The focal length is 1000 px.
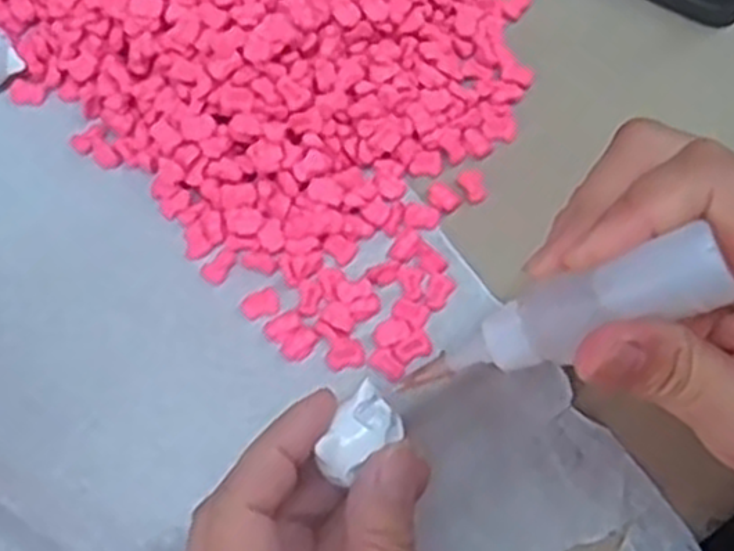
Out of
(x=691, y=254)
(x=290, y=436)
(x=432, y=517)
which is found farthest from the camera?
(x=432, y=517)

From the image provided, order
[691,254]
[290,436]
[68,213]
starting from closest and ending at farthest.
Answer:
[691,254] → [290,436] → [68,213]

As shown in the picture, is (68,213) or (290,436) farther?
(68,213)

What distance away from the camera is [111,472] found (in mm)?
311

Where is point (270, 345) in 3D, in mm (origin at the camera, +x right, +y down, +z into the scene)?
(-31, 22, 324)

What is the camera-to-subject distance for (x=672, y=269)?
229mm

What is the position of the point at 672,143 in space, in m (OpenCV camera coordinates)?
(0.076, -0.033, 0.243)

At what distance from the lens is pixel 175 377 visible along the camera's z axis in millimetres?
321

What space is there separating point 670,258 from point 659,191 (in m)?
0.016

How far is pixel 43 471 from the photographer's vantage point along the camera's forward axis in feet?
1.013

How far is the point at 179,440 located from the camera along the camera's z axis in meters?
0.315

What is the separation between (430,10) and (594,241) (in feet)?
0.485

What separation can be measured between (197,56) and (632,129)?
0.508 ft

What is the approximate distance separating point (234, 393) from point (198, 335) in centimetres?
2.3

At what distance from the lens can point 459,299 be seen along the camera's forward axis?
33.0cm

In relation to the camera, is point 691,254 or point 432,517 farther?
point 432,517

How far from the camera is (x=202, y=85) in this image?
0.333 meters

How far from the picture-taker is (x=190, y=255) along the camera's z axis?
0.335 meters

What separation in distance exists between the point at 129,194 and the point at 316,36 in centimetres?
8.4

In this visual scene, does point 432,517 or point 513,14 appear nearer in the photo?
point 432,517

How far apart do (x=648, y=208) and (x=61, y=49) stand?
221 mm

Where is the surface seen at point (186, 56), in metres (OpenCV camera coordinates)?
(-0.061, -0.075, 0.335)

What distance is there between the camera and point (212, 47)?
0.329 metres
